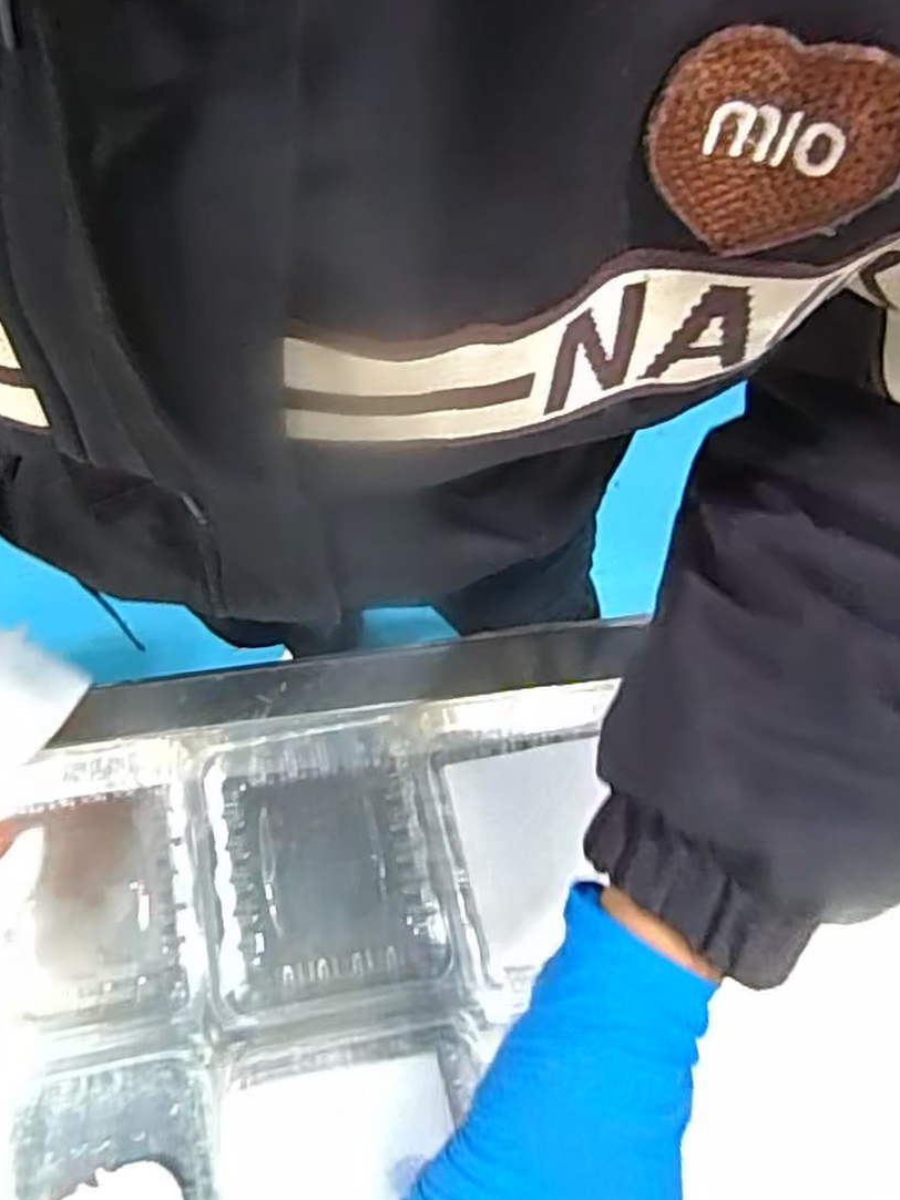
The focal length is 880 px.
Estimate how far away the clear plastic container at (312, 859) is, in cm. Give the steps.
Edges: (328, 728), (328, 1015)
Physical size ≈ 13.7 cm
Size in pixels = 1015 - 728 = 287 px
Distance from the camera = focal length × physical size / size in pixels = 880 × 13.7 / 287 = 42.0 cm
